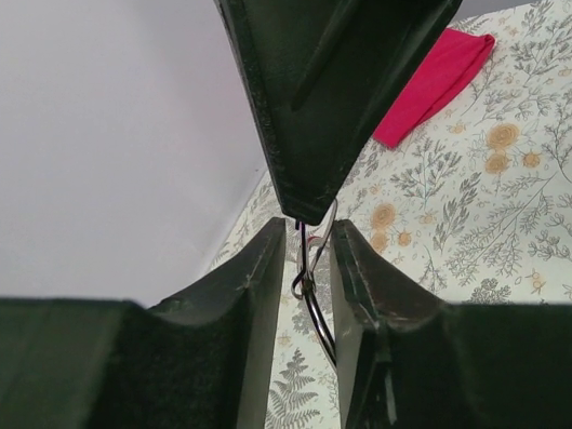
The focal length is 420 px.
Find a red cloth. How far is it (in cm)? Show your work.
Location: (457, 55)
Edge pixels: (392, 147), (472, 35)
Size in the image = √((472 − 392)² + (147 − 35)²) = 138 px
True size ≈ 21.0 cm
Depth = focal length × true size / size in the image = 420 × 21.0 / 138 = 63.9 cm
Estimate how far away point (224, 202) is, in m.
0.83
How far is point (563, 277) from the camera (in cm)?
38.4
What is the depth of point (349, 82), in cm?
11.8
